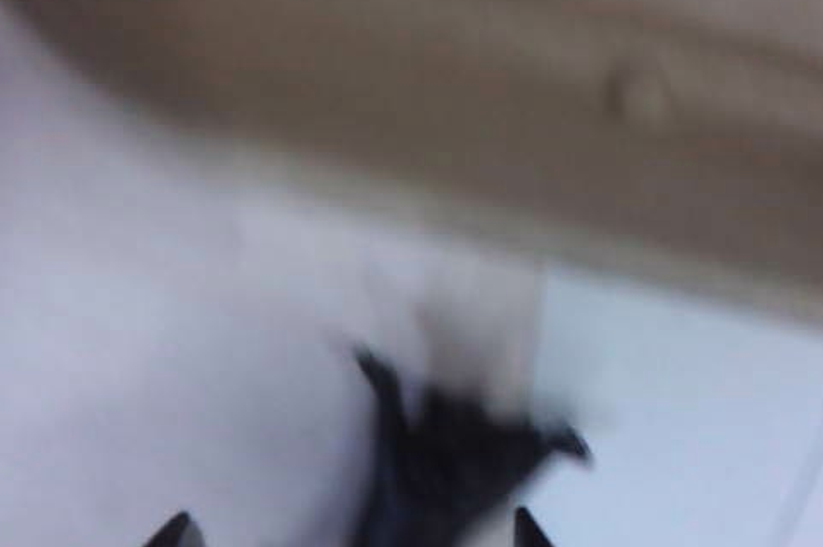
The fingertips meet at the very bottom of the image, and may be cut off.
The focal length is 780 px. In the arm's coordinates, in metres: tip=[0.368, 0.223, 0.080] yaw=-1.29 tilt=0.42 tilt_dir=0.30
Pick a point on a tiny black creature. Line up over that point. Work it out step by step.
Tiny black creature: pixel (449, 467)
Spot straight below the gripper: (391, 388)
Gap right in the picture ≈ 0.011 m
Gap up in the picture ≈ -0.012 m
Picture right, in the arm's axes = (cos(yaw), sin(yaw)) = (cos(-1.29), sin(-1.29)) = (0.277, -0.961)
Picture up, in the arm's axes = (-sin(yaw), cos(yaw)) = (0.961, 0.277)
Move = gap right × picture right + gap up × picture up = 0.011 × (0.277, -0.961) + (-0.012) × (0.961, 0.277) = (-0.008, -0.014) m
New position = tip + move = (0.368, 0.223) + (-0.008, -0.014) = (0.360, 0.209) m
Length of the move = √((-0.008)² + (-0.014)²) = 0.016 m
Already lined up (within 0.02 m)? 0.016 < 0.02, so yes
